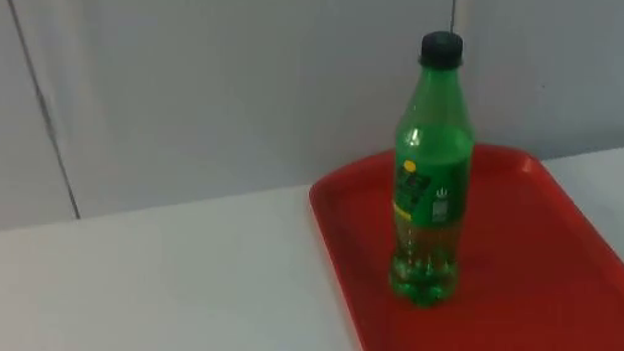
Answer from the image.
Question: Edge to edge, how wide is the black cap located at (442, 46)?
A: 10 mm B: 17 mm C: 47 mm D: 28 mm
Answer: D

